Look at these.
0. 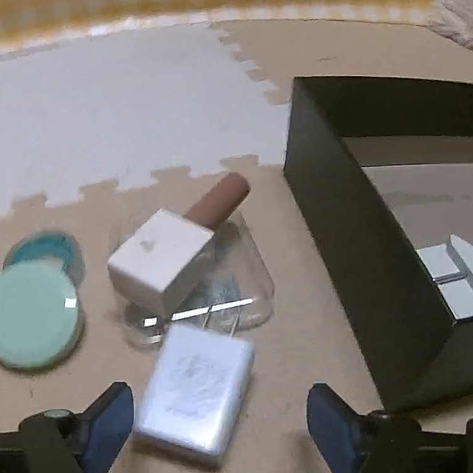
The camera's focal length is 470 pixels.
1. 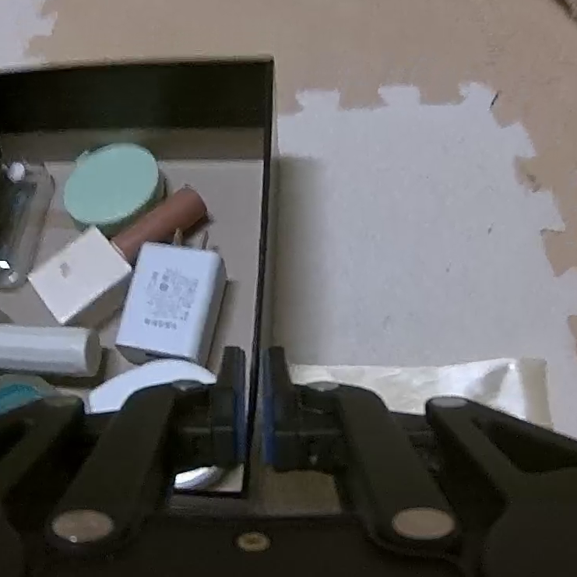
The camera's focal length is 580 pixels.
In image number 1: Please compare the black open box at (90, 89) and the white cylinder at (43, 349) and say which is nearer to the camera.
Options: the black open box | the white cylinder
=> the white cylinder
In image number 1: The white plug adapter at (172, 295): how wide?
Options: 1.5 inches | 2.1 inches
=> 1.5 inches
